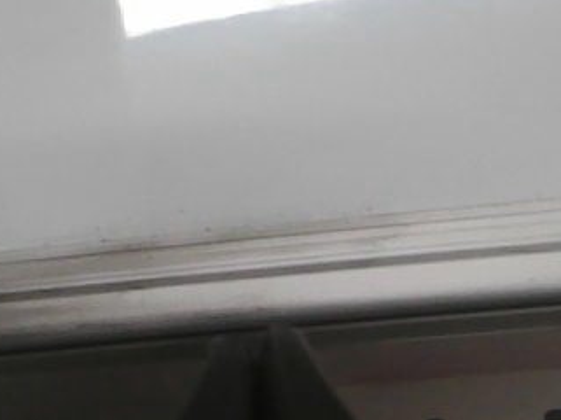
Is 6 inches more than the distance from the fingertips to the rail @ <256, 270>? yes
